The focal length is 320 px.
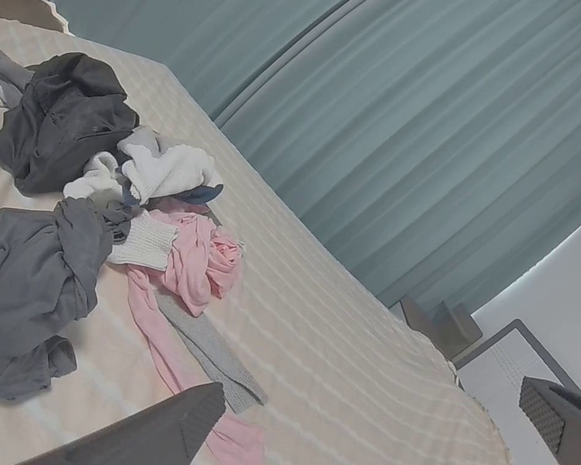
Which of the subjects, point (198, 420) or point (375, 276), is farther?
point (375, 276)

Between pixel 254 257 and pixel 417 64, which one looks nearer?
pixel 254 257

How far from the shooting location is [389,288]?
166.5 cm

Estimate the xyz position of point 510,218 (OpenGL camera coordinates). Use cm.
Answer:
(117.4, 7.8, -142.6)

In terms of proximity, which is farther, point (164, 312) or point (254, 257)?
point (254, 257)

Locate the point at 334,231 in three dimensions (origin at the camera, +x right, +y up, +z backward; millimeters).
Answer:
(218, 3, -1595)

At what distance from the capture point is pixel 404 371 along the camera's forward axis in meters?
0.929

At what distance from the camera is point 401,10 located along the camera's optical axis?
122.6 centimetres

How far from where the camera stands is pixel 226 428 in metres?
0.379

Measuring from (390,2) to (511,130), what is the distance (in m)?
0.879

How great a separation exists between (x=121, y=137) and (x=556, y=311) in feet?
5.723

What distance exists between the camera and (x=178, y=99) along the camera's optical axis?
109.6 centimetres

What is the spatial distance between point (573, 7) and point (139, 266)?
2.180m

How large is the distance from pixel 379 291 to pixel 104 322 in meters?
1.496

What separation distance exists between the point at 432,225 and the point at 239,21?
4.575 feet

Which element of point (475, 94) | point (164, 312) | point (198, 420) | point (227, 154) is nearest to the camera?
point (198, 420)

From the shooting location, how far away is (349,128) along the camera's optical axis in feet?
4.696

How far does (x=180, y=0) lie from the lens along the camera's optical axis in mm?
1377

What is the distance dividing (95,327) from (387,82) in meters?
1.438

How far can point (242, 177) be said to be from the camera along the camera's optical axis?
3.696 ft

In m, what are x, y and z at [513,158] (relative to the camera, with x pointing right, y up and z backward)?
(1.119, 0.389, -1.323)

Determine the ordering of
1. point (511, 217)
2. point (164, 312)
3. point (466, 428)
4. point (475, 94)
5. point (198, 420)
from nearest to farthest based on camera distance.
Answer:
point (198, 420) → point (164, 312) → point (466, 428) → point (475, 94) → point (511, 217)

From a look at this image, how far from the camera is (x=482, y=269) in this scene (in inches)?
61.09
